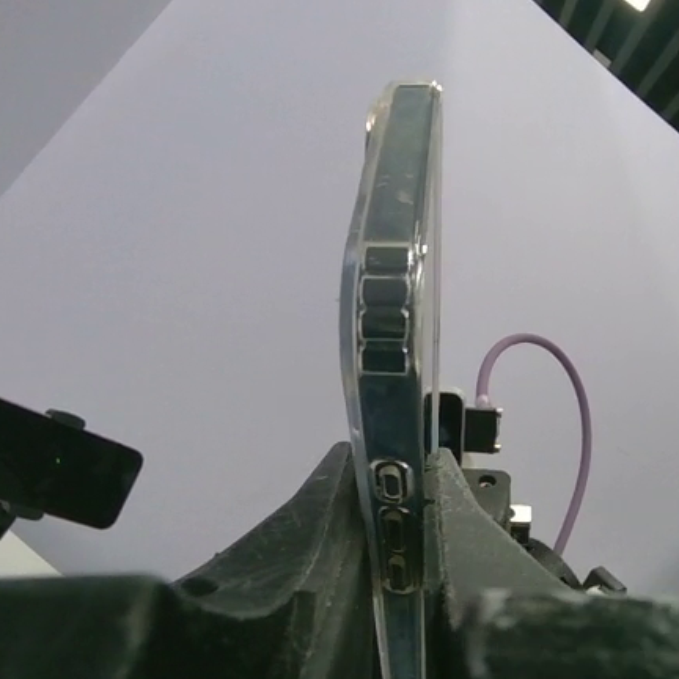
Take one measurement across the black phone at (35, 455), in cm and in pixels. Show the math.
Actual span ≈ 6.9 cm
Edge pixels: (17, 504), (50, 418)
Apparent span = √((50 - 17)² + (504 - 418)²) = 92 px
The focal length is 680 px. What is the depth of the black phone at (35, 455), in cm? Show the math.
Distance = focal length · actual span / apparent span = 680 · 6.9 / 92 = 51.0 cm
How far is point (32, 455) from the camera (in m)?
0.512
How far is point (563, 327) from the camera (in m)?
0.835
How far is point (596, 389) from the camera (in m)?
0.833
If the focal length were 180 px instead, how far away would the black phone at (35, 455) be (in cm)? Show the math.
Distance = focal length · actual span / apparent span = 180 · 6.9 / 92 = 13.5 cm
